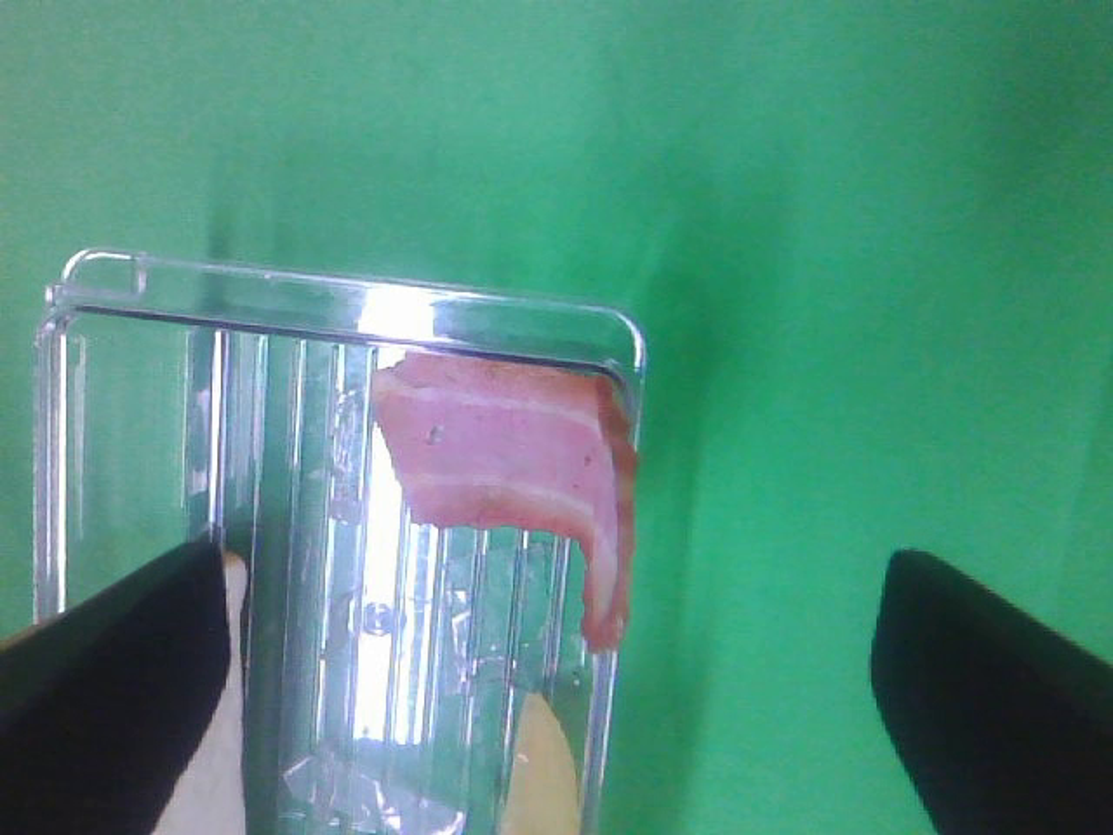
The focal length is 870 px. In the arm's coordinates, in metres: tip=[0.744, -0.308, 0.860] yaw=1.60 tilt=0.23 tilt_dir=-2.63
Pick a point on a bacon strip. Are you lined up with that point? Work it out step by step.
Bacon strip: pixel (496, 444)
Where the gripper would land: (589, 461)
Offset right in the picture ≈ -0.024 m
Offset up in the picture ≈ 0.002 m
Picture right, in the arm's axes = (cos(yaw), sin(yaw)) = (cos(1.60), sin(1.60)) = (-0.029, 1.000)
Picture up, in the arm's axes = (-sin(yaw), cos(yaw)) = (-1.000, -0.029)
Move = offset right × picture right + offset up × picture up = -0.024 × (-0.029, 1.000) + 0.002 × (-1.000, -0.029) = (-0.001, -0.024) m
New position = tip + move = (0.744, -0.308) + (-0.001, -0.024) = (0.743, -0.332) m
Length of the move = √((-0.001)² + (-0.024)²) = 0.024 m
Lined up (within 0.02 m)? 0.024 ≥ 0.02, so no
